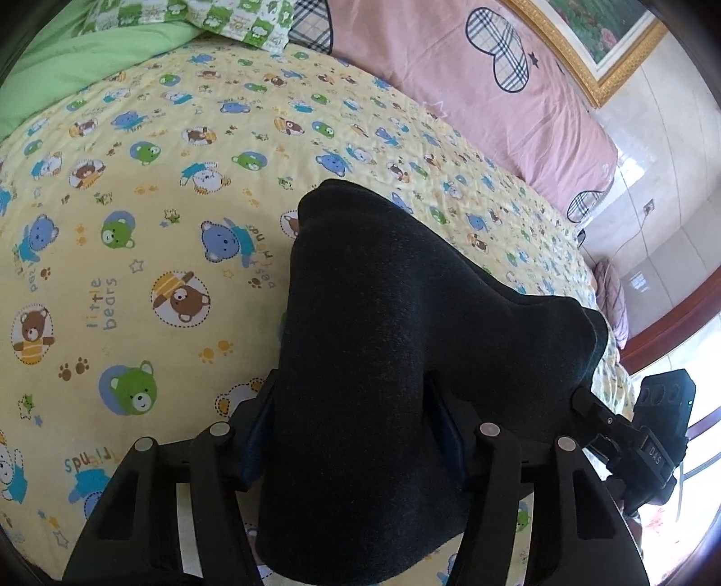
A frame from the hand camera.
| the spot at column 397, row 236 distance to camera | 4 inches |
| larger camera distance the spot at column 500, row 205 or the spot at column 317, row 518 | the spot at column 500, row 205 |
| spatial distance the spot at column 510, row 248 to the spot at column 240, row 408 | 15 inches |
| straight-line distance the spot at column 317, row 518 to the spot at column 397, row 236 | 4 inches |
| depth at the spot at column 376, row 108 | 13 inches |
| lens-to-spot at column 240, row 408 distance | 3 inches |
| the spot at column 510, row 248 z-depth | 13 inches |
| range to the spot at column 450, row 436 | 3 inches |
